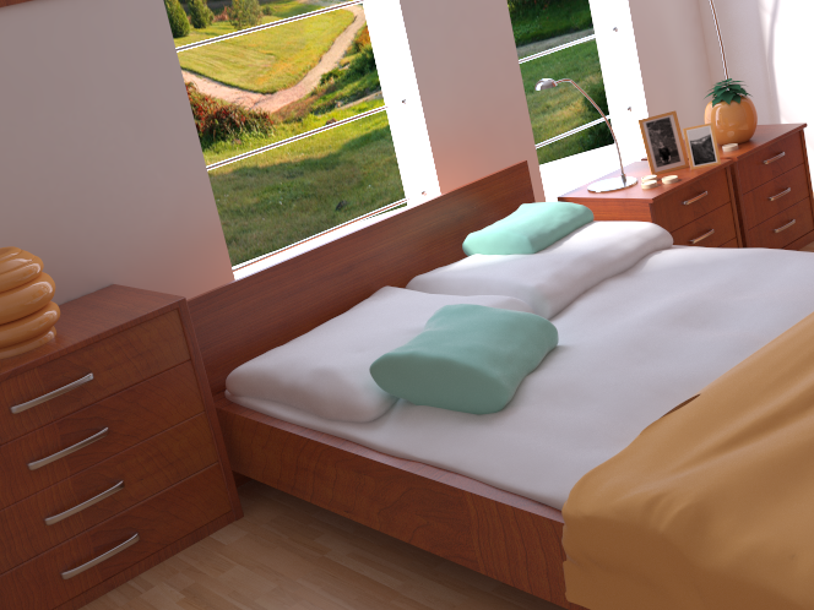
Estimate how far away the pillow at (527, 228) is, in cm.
336.4
